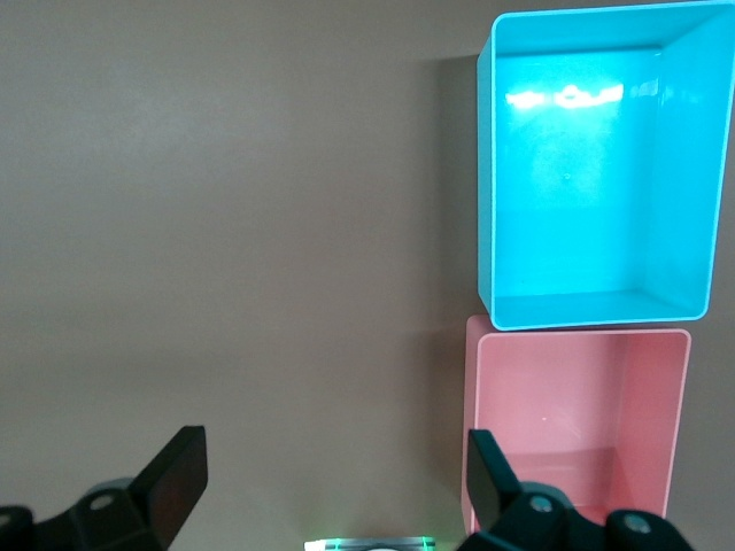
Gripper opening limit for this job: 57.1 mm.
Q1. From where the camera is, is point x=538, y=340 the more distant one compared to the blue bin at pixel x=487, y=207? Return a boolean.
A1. True

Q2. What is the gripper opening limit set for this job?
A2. 57.1 mm

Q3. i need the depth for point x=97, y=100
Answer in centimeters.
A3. About 48.3 centimeters.

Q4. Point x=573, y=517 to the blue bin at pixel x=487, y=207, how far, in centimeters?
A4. About 37.7 centimeters.

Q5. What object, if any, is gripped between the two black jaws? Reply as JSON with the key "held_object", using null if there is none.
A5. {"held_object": null}

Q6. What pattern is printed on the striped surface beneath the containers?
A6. No stripes; it's plain grey.

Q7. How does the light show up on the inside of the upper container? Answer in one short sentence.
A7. It makes bright white glare spots on the glossy surface.

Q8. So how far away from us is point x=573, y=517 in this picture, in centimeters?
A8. About 10.6 centimeters.

